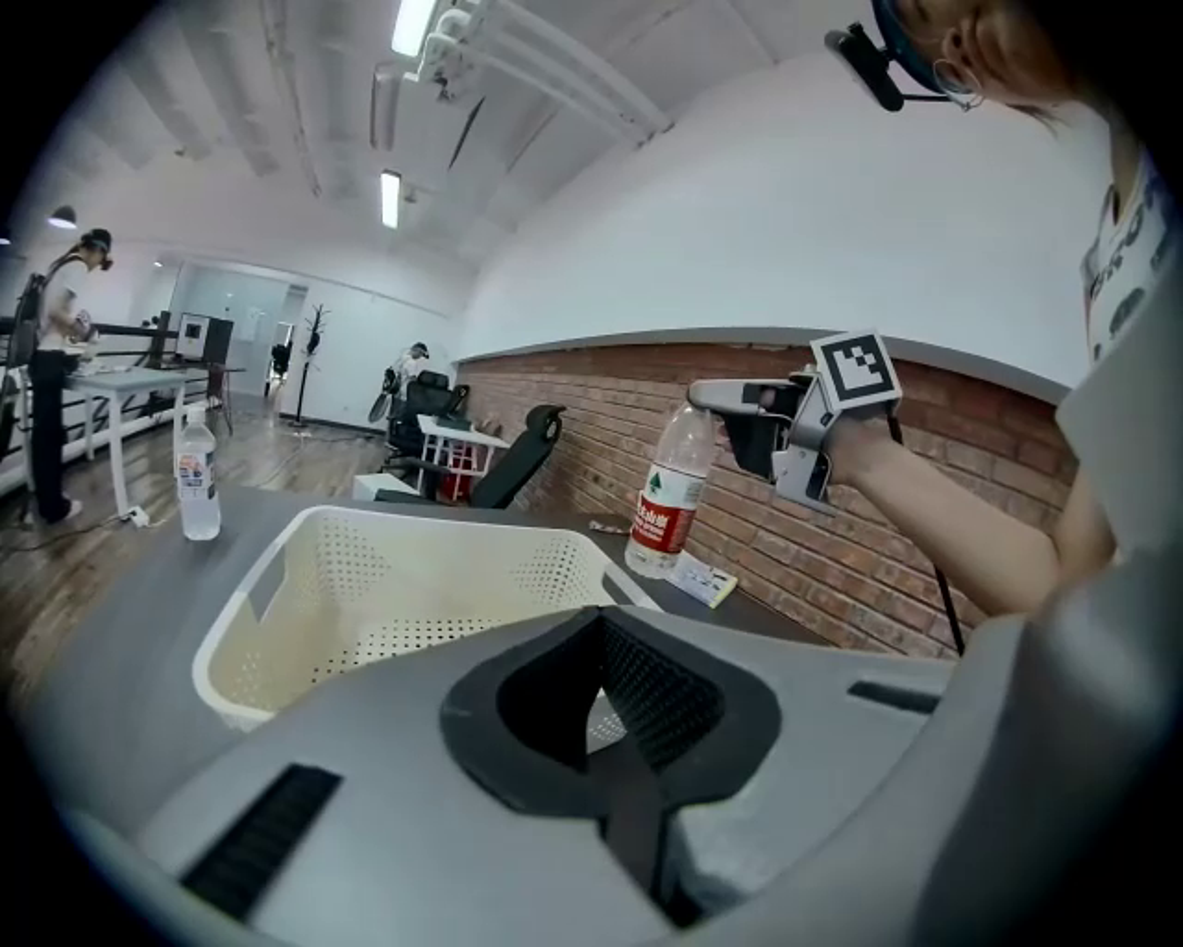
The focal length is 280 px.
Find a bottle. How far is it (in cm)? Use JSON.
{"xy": [668, 504], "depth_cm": 29.2}
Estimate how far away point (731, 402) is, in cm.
24.3
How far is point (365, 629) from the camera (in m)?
0.261
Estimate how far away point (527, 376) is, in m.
1.925
